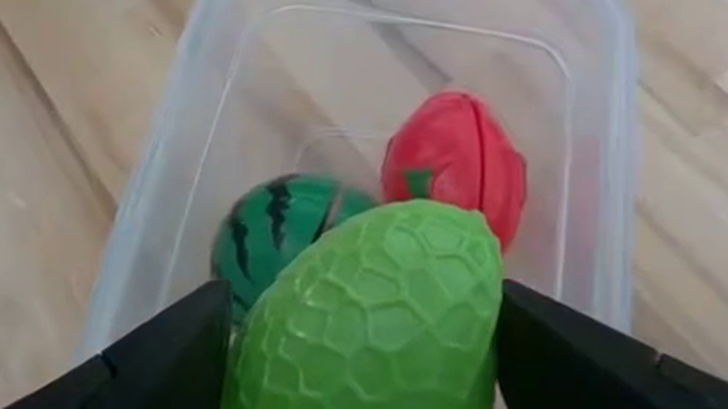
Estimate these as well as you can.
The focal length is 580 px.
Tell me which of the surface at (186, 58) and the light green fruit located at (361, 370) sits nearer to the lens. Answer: The light green fruit located at (361, 370)
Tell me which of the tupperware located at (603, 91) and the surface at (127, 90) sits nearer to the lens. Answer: The tupperware located at (603, 91)
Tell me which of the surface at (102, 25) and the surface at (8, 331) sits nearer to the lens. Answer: The surface at (8, 331)
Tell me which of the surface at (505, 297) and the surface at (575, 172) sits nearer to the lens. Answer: The surface at (505, 297)
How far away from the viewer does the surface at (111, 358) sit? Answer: Approximately 0.069 meters
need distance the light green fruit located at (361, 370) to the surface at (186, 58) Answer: Approximately 0.114 meters
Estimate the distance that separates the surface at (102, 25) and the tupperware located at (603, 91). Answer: Approximately 0.222 meters
